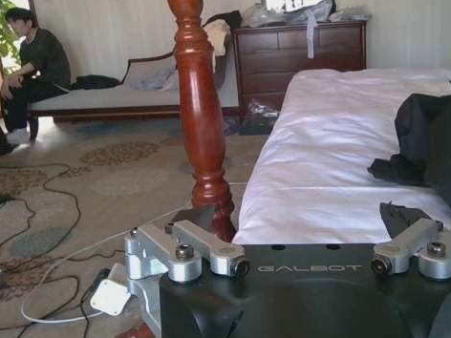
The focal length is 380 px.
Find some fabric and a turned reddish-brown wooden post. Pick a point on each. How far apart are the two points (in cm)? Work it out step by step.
Fabric: pixel (43, 52), depth ≈ 327.3 cm
Turned reddish-brown wooden post: pixel (201, 106), depth ≈ 83.6 cm
Offset across the image ≈ 198.2 cm
Depth offset = 327.3 - 83.6 = 243.7 cm
Total distance = √(offset across the image² + depth offset²) = √(198.2² + 243.7²) = 314.1 cm
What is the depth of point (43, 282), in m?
1.383
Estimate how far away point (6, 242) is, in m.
1.686
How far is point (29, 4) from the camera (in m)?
3.920
